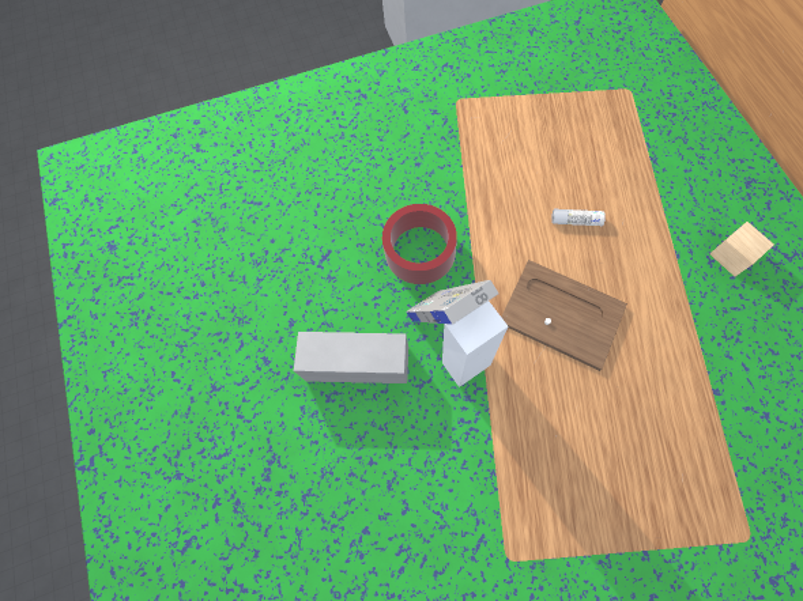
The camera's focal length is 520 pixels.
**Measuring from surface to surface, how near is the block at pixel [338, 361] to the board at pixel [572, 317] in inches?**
4.8 inches

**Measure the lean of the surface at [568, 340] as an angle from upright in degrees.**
90 deg

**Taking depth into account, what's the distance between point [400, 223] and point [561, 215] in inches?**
8.8 inches

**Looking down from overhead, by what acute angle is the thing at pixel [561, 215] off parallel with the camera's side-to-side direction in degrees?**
4 deg

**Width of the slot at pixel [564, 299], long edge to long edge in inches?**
0.9 inches

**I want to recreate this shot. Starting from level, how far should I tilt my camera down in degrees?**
71 deg

